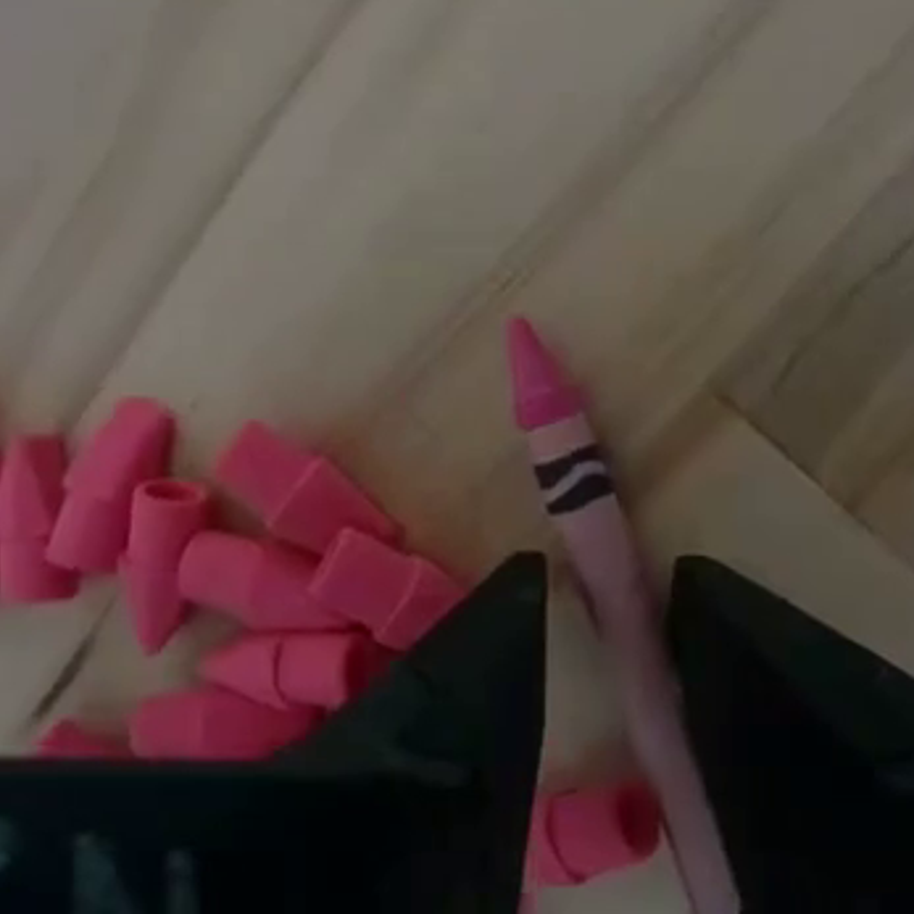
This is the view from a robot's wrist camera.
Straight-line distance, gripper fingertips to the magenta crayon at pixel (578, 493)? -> Approximately 18 mm.
